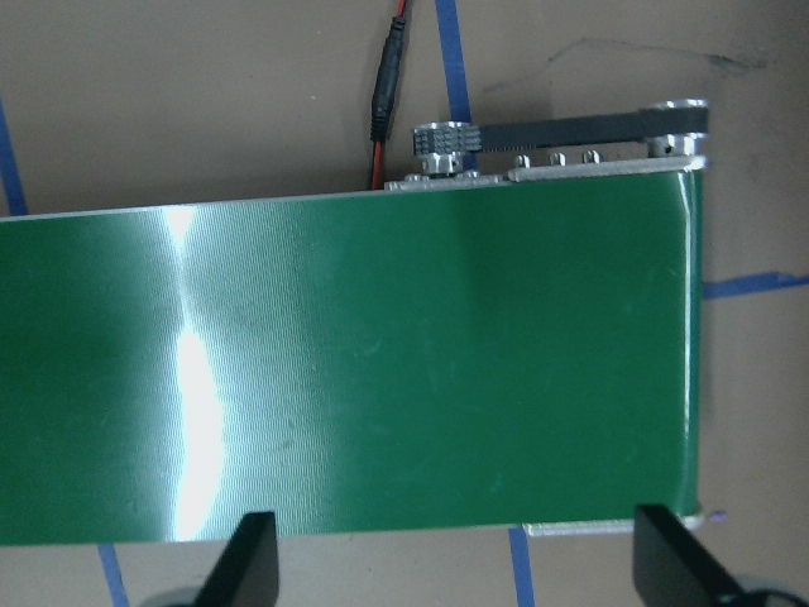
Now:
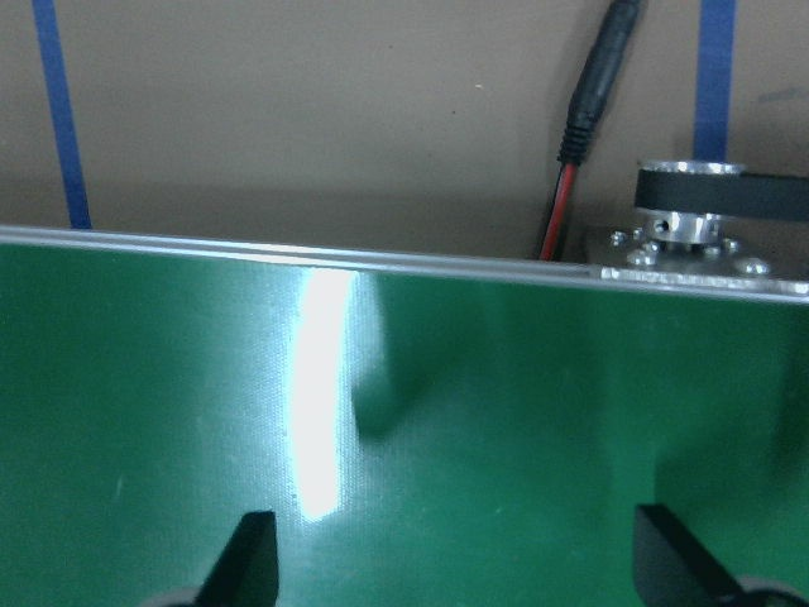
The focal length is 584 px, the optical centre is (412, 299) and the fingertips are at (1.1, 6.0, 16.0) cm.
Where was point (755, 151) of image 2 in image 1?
[487, 122]
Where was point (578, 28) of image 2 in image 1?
[369, 56]
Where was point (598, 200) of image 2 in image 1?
[400, 163]
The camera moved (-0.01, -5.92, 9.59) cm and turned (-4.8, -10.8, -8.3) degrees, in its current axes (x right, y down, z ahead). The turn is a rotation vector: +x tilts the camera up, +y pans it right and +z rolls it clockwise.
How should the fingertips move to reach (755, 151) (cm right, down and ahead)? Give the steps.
Same point in image 1: (487, 122)
Lens distortion: small
With the camera's turn undone = (487, 122) rotated by (4.8, 10.8, 8.3) degrees = (638, 79)
Parallax in x = 638 − 755 = -117 px
Pixels from centre = 638 − 412 = 226 px
Depth = (focal length × move right − pixels from centre × move ahead) / parallax = (584 × (-0.01) − 226 × 9.59) / (-117) = (-5.84 − 2167.34) / (-117) = -2173.18 / (-117) = 18.6 cm
Right of the camera = (x − centre x) × depth / focal length = (755 − 412) × 18.6 / 584 = 10.9 cm
Down from the camera = (y − centre y) × depth / focal length = (151 − 299) × 18.6 / 584 = -4.7 cm
From the fingertips = (right, down, depth) − fingertips = (10.9, -4.7, 18.6) − (1.1, 6.0, 16.0) = (9.8, -10.7, 2.6) cm
If I closed now, would that point be between the fingertips? no
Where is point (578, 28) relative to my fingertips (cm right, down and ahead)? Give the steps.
Same point in image 1: (369, 56)
Lens distortion: small
With the camera's turn undone = (369, 56) rotated by (4.8, 10.8, 8.3) degrees = (521, -2)
Parallax in x = 521 − 578 = -57 px
Pixels from centre = 521 − 412 = 109 px
Depth = (focal length × move right − pixels from centre × move ahead) / parallax = (584 × (-0.01) − 109 × 9.59) / (-57) = (-5.84 − 1045.31) / (-57) = -1051.15 / (-57) = 18.4 cm
Right of the camera = (x − centre x) × depth / focal length = (578 − 412) × 18.4 / 584 = 5.2 cm
Down from the camera = (y − centre y) × depth / focal length = (28 − 299) × 18.4 / 584 = -8.5 cm
From the fingertips = (right, down, depth) − fingertips = (5.2, -8.5, 18.4) − (1.1, 6.0, 16.0) = (4.1, -14.5, 2.4) cm
If I closed now, would that point be between the fingertips? no
